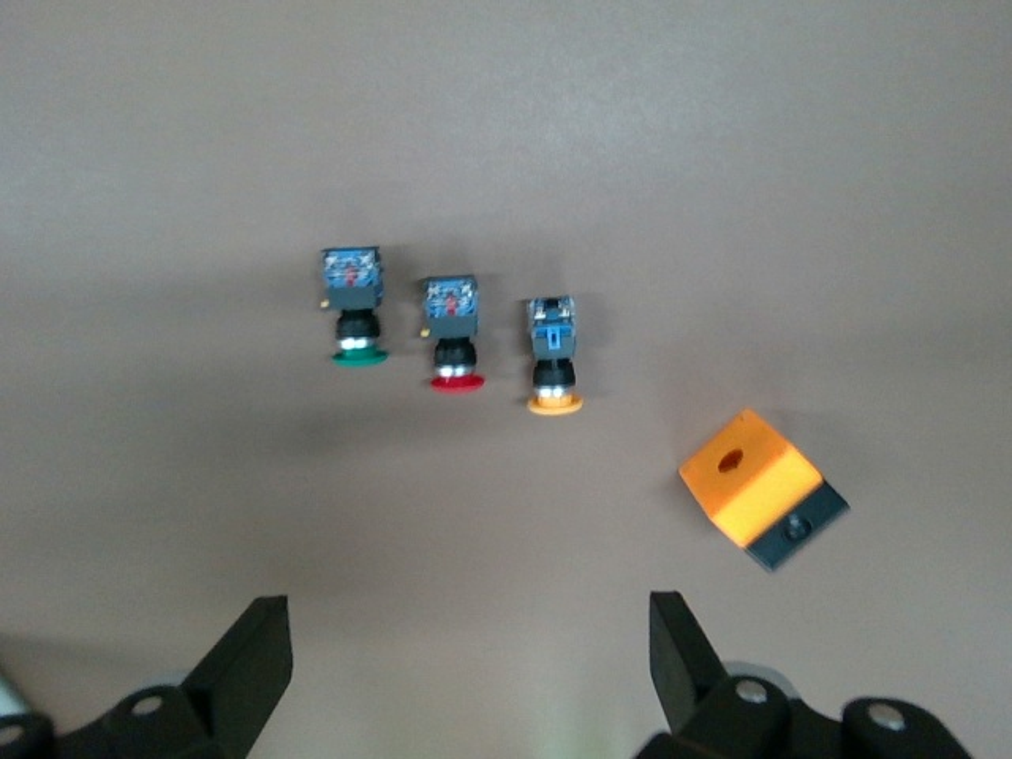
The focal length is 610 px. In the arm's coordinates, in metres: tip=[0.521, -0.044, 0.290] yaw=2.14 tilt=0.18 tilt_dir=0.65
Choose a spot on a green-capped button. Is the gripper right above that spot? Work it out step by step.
Green-capped button: pixel (358, 317)
Going straight down, the gripper lands at: (483, 347)
Error right in the image ≈ -0.082 m
Error up in the image ≈ 0.028 m
Image right, in the arm's axes = (cos(yaw), sin(yaw)) = (cos(2.14), sin(2.14)) = (-0.539, 0.842)
Image up, in the arm's axes = (-sin(yaw), cos(yaw)) = (-0.842, -0.539)
Move = error right · image right + error up · image up = -0.082 · (-0.539, 0.842) + 0.028 · (-0.842, -0.539) = (0.021, -0.084) m
New position = tip + move = (0.521, -0.044) + (0.021, -0.084) = (0.542, -0.128) m
Length of the move = √(0.021² + (-0.084)²) = 0.087 m
Lined up (within 0.02 m)? 0.087 ≥ 0.02, so no
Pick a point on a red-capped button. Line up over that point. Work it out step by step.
Red-capped button: pixel (453, 345)
Going straight down, the gripper lands at: (483, 347)
Error right in the image ≈ -0.020 m
Error up in the image ≈ 0.007 m
Image right, in the arm's axes = (cos(yaw), sin(yaw)) = (cos(2.14), sin(2.14)) = (-0.539, 0.842)
Image up, in the arm's axes = (-sin(yaw), cos(yaw)) = (-0.842, -0.539)
Move = error right · image right + error up · image up = -0.020 · (-0.539, 0.842) + 0.007 · (-0.842, -0.539) = (0.005, -0.021) m
New position = tip + move = (0.521, -0.044) + (0.005, -0.021) = (0.526, -0.065) m
Length of the move = √(0.005² + (-0.021)²) = 0.022 m
Lined up already (within 0.02 m)? 0.022 ≥ 0.02, so no
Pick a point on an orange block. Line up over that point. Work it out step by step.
Orange block: pixel (759, 487)
Going straight down, the gripper lands at: (483, 347)
Error right in the image ≈ 0.178 m
Error up in the image ≈ -0.077 m
Image right, in the arm's axes = (cos(yaw), sin(yaw)) = (cos(2.14), sin(2.14)) = (-0.539, 0.842)
Image up, in the arm's axes = (-sin(yaw), cos(yaw)) = (-0.842, -0.539)
Move = error right · image right + error up · image up = 0.178 · (-0.539, 0.842) + (-0.077) · (-0.842, -0.539) = (-0.031, 0.191) m
New position = tip + move = (0.521, -0.044) + (-0.031, 0.191) = (0.490, 0.147) m
Length of the move = √((-0.031)² + 0.191²) = 0.193 m
Lined up already (within 0.02 m)? 0.193 ≥ 0.02, so no
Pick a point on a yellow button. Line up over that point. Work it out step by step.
Yellow button: pixel (554, 367)
Going straight down, the gripper lands at: (483, 347)
Error right in the image ≈ 0.048 m
Error up in the image ≈ -0.008 m
Image right, in the arm's axes = (cos(yaw), sin(yaw)) = (cos(2.14), sin(2.14)) = (-0.539, 0.842)
Image up, in the arm's axes = (-sin(yaw), cos(yaw)) = (-0.842, -0.539)
Move = error right · image right + error up · image up = 0.048 · (-0.539, 0.842) + (-0.008) · (-0.842, -0.539) = (-0.019, 0.045) m
New position = tip + move = (0.521, -0.044) + (-0.019, 0.045) = (0.502, 0.001) m
Length of the move = √((-0.019)² + 0.045²) = 0.049 m
Lined up already (within 0.02 m)? 0.049 ≥ 0.02, so no
